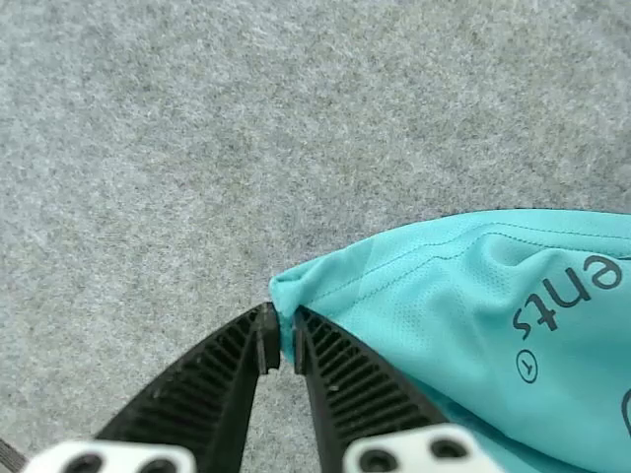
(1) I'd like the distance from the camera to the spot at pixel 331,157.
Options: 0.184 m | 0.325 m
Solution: 0.184 m
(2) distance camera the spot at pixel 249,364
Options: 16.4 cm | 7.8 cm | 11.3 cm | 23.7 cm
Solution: 11.3 cm
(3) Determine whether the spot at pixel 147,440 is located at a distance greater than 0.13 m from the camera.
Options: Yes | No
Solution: No
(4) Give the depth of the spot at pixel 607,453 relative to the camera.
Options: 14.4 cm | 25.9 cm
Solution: 14.4 cm
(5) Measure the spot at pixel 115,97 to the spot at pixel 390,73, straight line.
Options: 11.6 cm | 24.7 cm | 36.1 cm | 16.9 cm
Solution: 11.6 cm
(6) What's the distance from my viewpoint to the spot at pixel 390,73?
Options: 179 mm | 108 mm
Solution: 179 mm
